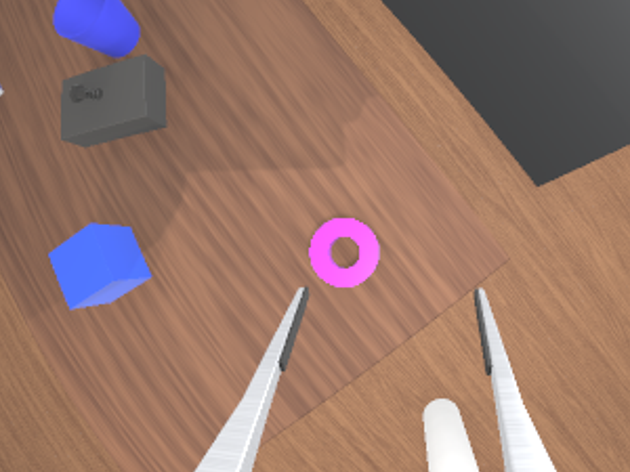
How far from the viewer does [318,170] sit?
1.644ft

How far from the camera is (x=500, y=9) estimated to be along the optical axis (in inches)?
25.93

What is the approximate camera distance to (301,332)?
0.501 metres

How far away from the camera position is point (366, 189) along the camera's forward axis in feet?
1.612

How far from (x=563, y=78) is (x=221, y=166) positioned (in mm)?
506

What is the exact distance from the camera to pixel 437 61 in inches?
44.27

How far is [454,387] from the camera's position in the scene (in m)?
1.120

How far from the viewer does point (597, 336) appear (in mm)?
1055

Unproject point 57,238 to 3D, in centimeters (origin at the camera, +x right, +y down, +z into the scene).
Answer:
(-32.5, 0.6, 56.1)

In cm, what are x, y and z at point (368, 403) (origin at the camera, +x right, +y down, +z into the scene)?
(12.1, 41.6, 115.8)

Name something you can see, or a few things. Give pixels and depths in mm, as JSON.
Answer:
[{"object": "cup", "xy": [85, 7], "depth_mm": 500}, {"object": "bolt", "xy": [85, 93], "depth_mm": 484}, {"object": "block", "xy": [99, 265], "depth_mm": 459}]

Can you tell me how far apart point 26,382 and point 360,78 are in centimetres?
145.9

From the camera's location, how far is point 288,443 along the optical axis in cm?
119.3
